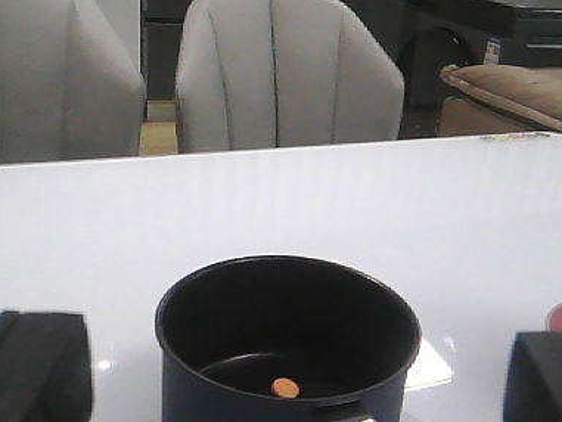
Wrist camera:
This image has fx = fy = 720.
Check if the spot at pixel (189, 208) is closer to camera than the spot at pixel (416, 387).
No.
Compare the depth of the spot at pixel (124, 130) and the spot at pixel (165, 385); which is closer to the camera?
The spot at pixel (165, 385).
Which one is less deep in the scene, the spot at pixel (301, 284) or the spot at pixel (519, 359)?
The spot at pixel (519, 359).
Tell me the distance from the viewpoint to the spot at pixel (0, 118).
134.8 cm.
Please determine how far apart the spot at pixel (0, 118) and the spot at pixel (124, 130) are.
23.1 cm.
